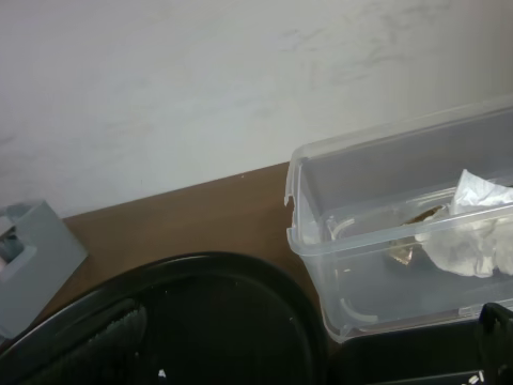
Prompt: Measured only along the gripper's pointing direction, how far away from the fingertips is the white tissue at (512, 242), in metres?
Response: roughly 0.157 metres

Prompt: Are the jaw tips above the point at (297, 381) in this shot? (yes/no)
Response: yes

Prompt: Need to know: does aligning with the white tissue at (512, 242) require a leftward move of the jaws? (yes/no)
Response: no

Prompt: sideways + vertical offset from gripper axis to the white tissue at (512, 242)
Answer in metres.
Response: 0.157 metres to the right, 0.076 metres down

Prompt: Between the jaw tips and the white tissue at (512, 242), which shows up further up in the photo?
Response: the white tissue at (512, 242)

